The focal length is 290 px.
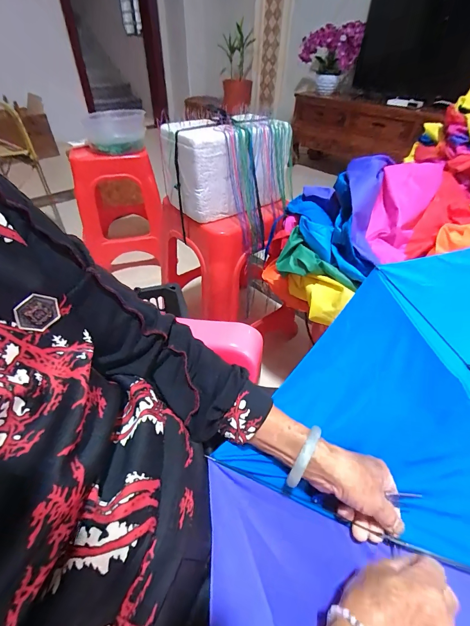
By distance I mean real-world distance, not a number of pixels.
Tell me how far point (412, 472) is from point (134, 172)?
1.218 metres

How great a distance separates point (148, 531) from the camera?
21.3 centimetres

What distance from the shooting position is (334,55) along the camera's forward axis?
175.1cm

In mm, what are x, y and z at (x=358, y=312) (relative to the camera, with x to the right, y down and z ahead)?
(188, -1, 449)

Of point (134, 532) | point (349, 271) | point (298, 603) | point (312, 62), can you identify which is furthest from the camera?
point (312, 62)

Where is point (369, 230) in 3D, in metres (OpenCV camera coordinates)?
(0.258, -0.159, 0.566)

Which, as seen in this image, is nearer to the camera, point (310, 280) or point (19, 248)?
point (19, 248)

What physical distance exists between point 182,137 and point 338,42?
1697 millimetres

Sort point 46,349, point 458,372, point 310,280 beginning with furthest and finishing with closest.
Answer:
point 310,280
point 458,372
point 46,349

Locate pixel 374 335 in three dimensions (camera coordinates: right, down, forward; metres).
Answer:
(0.212, 0.035, 0.448)

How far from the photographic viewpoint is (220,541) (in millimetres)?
290

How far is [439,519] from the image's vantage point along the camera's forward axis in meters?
0.343

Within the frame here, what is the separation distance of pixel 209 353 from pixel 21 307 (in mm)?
199

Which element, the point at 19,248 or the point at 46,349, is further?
the point at 46,349

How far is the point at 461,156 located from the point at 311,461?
1055 mm

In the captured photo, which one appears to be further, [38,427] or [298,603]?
[298,603]

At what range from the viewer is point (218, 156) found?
2.005 ft

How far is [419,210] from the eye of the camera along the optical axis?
57.2 cm

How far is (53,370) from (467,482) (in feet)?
1.564

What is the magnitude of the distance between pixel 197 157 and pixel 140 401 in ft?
1.666

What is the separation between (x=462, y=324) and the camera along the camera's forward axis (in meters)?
0.455

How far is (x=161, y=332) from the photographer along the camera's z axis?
312 millimetres

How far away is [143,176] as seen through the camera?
115.3 centimetres
